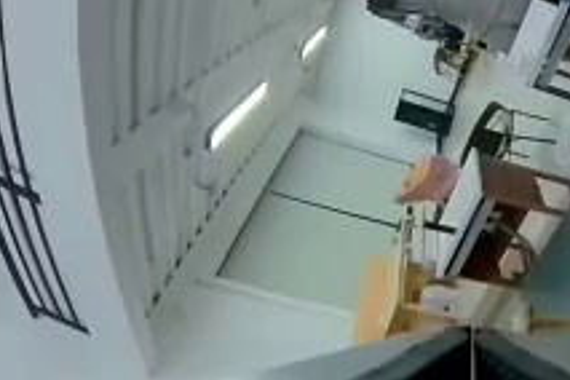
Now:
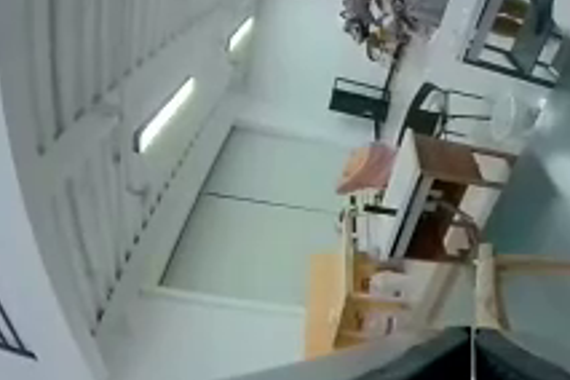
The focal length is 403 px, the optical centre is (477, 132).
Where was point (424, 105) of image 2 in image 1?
[489, 124]
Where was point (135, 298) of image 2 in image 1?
[191, 286]
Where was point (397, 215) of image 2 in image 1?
[456, 233]
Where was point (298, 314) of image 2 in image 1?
[347, 317]
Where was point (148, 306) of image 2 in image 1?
[203, 295]
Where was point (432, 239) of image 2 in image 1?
[487, 260]
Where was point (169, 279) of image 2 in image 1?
[226, 271]
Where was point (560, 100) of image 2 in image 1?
out of view
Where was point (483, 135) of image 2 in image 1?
[547, 159]
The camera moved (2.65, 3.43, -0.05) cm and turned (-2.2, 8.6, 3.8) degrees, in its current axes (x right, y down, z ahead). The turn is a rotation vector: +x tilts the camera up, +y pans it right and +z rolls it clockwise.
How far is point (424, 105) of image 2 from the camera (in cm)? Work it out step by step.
Same point in image 1: (489, 124)
Lens distortion: small
With the camera's turn undone = (489, 124) rotated by (2.2, -8.6, -3.8) degrees = (427, 110)
Disparity in y = 110 - 105 = 5 px, too small to triangulate
Estimated depth ≈ 280.4 cm
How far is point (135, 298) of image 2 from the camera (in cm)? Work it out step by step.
Same point in image 1: (191, 286)
Lens distortion: too large to triangulate
Estimated depth ≈ 294.9 cm
